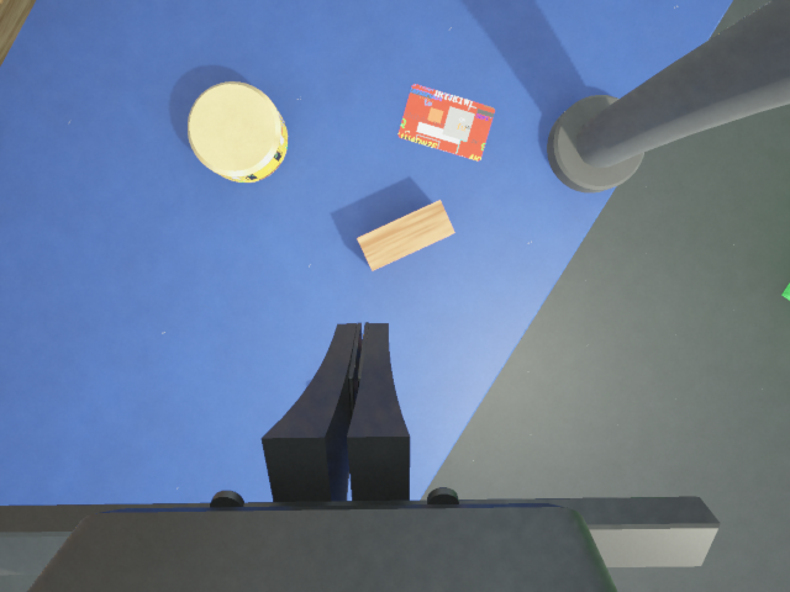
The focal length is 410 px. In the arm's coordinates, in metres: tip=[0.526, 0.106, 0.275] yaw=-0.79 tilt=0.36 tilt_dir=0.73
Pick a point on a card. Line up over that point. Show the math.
Card: pixel (446, 122)
Where the gripper would land: (380, 292)
Offset right in the image ≈ 0.069 m
Offset up in the image ≈ 0.169 m
Image right, in the arm's axes = (cos(yaw), sin(yaw)) = (cos(-0.79), sin(-0.79)) = (0.704, -0.710)
Image up, in the arm's axes = (-sin(yaw), cos(yaw)) = (0.710, 0.704)
Move = offset right · image right + offset up · image up = 0.069 · (0.704, -0.710) + 0.169 · (0.710, 0.704) = (0.169, 0.070) m
Goal = tip + move = (0.526, 0.106) + (0.169, 0.070) = (0.695, 0.176) m
Length of the move = √(0.169² + 0.070²) = 0.183 m
Lined up before moving (within 0.02 m)? 0.183 ≥ 0.02, so no
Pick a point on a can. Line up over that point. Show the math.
Can: pixel (237, 132)
Where the gripper would land: (380, 292)
Offset right in the image ≈ -0.126 m
Offset up in the image ≈ 0.149 m
Image right, in the arm's axes = (cos(yaw), sin(yaw)) = (cos(-0.79), sin(-0.79)) = (0.704, -0.710)
Image up, in the arm's axes = (-sin(yaw), cos(yaw)) = (0.710, 0.704)
Move = offset right · image right + offset up · image up = -0.126 · (0.704, -0.710) + 0.149 · (0.710, 0.704) = (0.017, 0.194) m
Goal = tip + move = (0.526, 0.106) + (0.017, 0.194) = (0.543, 0.300) m
Length of the move = √(0.017² + 0.194²) = 0.195 m
Lined up before moving (within 0.02 m)? 0.195 ≥ 0.02, so no
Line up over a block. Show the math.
Block: pixel (406, 234)
Where the gripper would land: (380, 292)
Offset right in the image ≈ 0.027 m
Offset up in the image ≈ 0.055 m
Image right, in the arm's axes = (cos(yaw), sin(yaw)) = (cos(-0.79), sin(-0.79)) = (0.704, -0.710)
Image up, in the arm's axes = (-sin(yaw), cos(yaw)) = (0.710, 0.704)
Move = offset right · image right + offset up · image up = 0.027 · (0.704, -0.710) + 0.055 · (0.710, 0.704) = (0.058, 0.020) m
Goal = tip + move = (0.526, 0.106) + (0.058, 0.020) = (0.584, 0.126) m
Length of the move = √(0.058² + 0.020²) = 0.061 m
Lined up before moving (within 0.02 m)? 0.061 ≥ 0.02, so no
